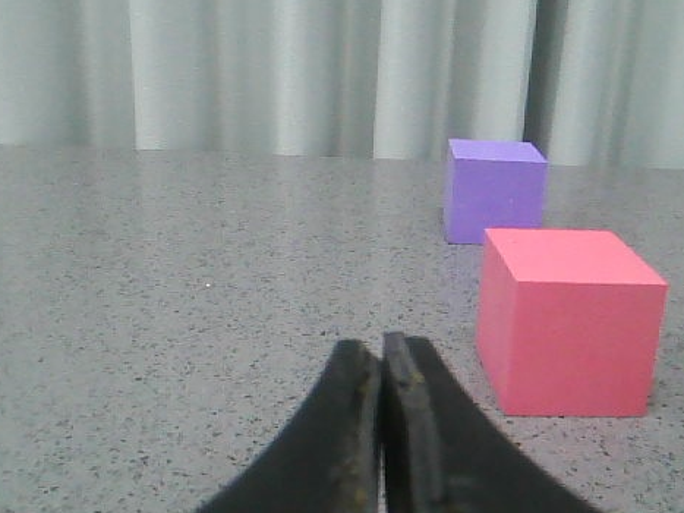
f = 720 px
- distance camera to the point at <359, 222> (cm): 52.4
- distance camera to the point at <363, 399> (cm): 10.0
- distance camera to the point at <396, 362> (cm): 11.0
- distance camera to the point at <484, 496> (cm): 7.2
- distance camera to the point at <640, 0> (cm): 68.1
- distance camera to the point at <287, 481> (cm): 7.7
